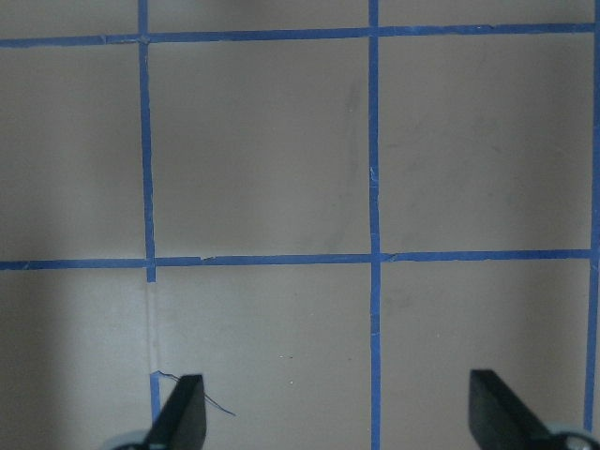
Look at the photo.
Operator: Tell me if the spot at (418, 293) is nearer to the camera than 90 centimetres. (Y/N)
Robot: Y.
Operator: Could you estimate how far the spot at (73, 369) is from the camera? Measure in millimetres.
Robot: About 482 millimetres from the camera.
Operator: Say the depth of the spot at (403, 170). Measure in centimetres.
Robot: 46.4 centimetres.
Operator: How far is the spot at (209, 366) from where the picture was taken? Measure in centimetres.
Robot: It's roughly 48.2 centimetres from the lens.
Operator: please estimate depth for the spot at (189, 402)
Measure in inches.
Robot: The camera is 5.0 inches from the spot at (189, 402).
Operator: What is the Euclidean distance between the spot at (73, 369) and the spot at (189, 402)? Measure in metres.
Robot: roughly 0.431 metres
